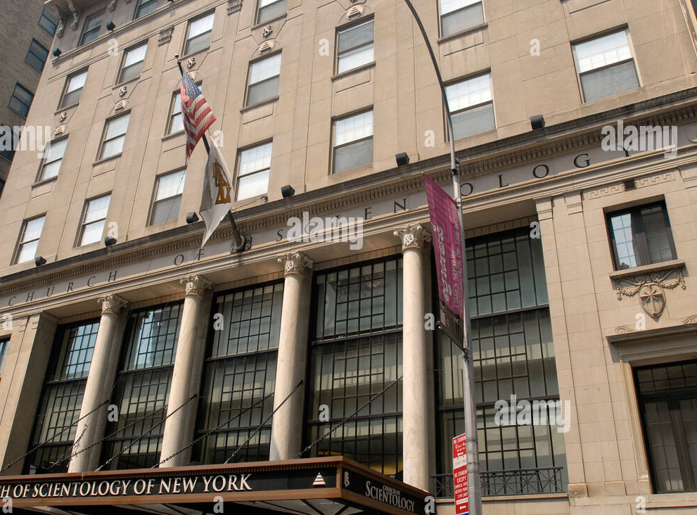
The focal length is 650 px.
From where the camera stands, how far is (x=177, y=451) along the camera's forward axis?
18463 mm

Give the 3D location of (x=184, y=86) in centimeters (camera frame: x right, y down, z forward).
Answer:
(-511, -531, 2000)

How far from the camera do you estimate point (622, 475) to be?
1267cm

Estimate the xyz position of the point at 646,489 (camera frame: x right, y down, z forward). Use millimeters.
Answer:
(5619, 4386, 12408)

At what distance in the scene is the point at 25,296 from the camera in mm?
25018

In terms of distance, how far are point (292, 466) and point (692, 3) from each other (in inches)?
534

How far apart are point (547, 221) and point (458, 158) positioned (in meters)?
2.96

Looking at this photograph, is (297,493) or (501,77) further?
(501,77)

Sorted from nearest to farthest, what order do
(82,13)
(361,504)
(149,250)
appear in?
(361,504)
(149,250)
(82,13)

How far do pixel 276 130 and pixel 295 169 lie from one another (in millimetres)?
2158

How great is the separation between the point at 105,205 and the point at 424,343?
599 inches

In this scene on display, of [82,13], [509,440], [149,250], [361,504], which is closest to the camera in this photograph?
[361,504]

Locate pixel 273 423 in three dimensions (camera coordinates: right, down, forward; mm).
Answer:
(-2012, 4433, 17129)

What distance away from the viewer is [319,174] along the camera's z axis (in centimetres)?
2044

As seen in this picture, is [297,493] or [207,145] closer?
[297,493]

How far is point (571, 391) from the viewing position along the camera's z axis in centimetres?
1394

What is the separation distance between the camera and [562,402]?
1394 cm

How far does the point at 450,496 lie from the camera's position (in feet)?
50.1

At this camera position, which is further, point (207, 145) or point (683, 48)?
point (207, 145)

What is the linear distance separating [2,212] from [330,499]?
22906 millimetres

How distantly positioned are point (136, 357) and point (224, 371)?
4.18 m

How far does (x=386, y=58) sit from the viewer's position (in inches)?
848

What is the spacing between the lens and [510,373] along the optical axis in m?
15.8
